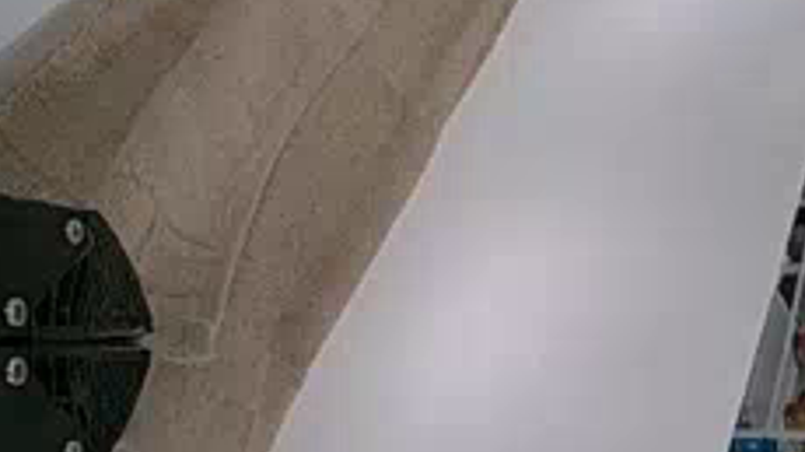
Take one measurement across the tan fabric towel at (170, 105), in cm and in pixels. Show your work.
Actual size: about 15.6 cm
Edges: (35, 31), (387, 226)
Size in pixels = sqrt((387 - 35)^2 + (226 - 31)^2) = 402 px
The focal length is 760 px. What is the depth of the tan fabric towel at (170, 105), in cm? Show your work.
Depth = focal length * actual size / size in pixels = 760 * 15.6 / 402 = 29.5 cm
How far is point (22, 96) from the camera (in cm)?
25.1
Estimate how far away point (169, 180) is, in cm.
27.7
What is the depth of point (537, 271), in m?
0.441
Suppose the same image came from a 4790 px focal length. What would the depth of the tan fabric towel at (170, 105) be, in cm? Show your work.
Depth = focal length * actual size / size in pixels = 4790 * 15.6 / 402 = 185.9 cm
